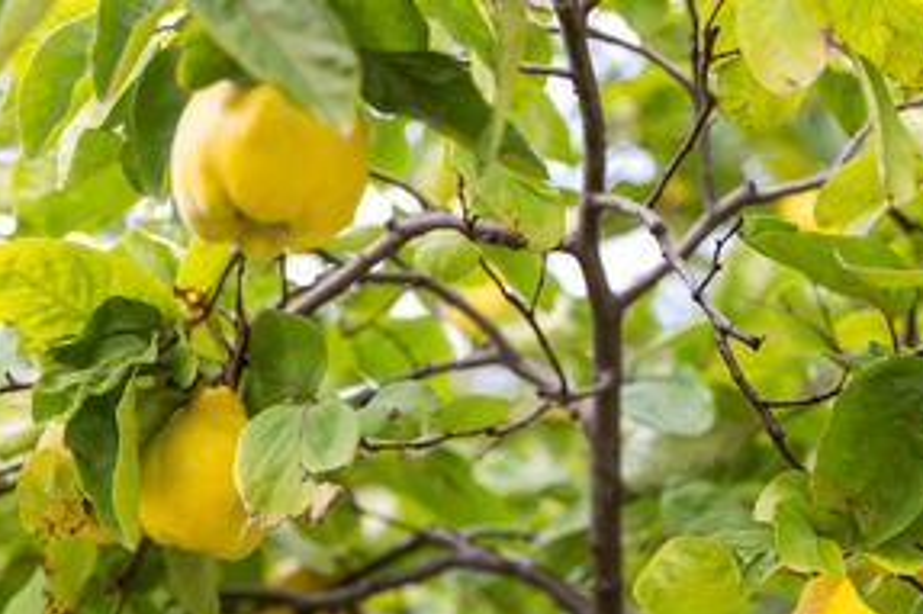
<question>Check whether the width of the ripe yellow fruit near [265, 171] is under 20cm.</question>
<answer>yes</answer>
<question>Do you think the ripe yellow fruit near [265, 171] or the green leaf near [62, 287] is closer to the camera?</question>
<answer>the ripe yellow fruit</answer>
